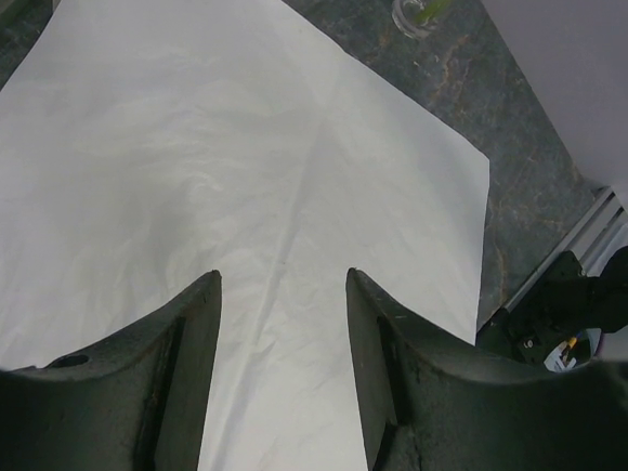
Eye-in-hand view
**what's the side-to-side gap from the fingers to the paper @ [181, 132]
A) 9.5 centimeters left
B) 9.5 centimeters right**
A) 9.5 centimeters left

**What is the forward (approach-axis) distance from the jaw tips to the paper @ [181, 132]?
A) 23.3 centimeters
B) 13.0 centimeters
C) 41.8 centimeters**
A) 23.3 centimeters

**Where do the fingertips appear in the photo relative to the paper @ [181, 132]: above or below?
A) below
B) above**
A) below

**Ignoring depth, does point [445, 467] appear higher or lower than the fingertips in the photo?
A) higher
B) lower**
B) lower

